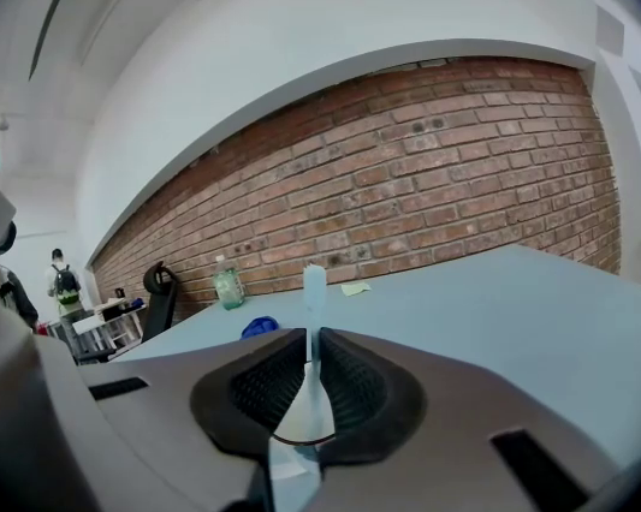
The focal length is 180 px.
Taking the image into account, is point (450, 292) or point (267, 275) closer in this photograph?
point (450, 292)

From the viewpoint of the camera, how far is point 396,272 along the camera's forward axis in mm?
593

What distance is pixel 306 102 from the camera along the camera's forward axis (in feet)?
1.767

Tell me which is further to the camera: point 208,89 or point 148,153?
point 148,153

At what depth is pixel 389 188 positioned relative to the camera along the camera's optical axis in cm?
54.2

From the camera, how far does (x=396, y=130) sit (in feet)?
1.619

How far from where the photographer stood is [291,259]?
68.7cm

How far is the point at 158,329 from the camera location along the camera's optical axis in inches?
27.35

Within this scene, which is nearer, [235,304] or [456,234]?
[456,234]

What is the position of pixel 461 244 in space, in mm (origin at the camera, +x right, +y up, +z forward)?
(460, 29, 517)

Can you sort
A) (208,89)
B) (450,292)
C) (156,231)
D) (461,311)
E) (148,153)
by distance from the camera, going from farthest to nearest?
(156,231) → (148,153) → (208,89) → (450,292) → (461,311)

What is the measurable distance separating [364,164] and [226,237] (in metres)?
0.648

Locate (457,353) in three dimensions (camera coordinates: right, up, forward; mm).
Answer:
(204, -149, 223)

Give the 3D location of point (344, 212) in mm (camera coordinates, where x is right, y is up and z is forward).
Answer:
(82, 146, 597)

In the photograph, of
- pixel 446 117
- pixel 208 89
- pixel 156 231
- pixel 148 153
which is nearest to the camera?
pixel 446 117

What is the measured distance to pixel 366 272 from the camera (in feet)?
2.029

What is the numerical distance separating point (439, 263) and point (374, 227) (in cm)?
24.9

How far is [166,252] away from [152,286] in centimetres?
28.7

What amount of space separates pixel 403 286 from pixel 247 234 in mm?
612

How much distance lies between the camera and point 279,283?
0.725 meters

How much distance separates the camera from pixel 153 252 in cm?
98.1

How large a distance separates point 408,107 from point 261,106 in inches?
19.86

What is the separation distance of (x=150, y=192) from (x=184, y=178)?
0.942 ft
